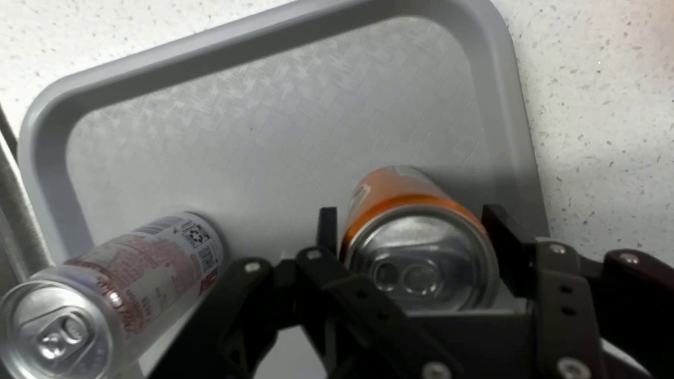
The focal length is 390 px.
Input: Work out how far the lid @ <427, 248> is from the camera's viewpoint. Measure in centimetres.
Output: 14.2 centimetres
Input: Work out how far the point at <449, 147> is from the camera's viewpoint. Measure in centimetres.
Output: 22.6 centimetres
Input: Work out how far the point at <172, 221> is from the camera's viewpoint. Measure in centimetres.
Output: 23.1 centimetres
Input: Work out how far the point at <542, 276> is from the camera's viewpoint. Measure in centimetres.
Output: 10.2 centimetres
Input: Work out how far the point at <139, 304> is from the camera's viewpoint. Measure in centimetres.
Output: 17.0 centimetres
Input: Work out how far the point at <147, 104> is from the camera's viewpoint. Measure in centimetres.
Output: 24.1 centimetres
